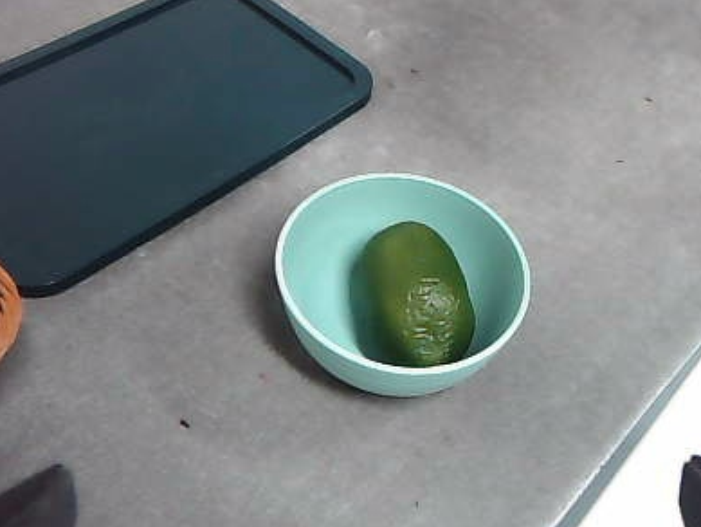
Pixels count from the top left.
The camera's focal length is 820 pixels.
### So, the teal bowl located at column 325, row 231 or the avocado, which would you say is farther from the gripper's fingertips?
The teal bowl.

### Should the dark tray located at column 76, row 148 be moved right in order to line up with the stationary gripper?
Yes.

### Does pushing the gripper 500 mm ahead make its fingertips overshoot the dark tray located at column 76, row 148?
Yes.

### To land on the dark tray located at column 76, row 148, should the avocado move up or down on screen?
Up.

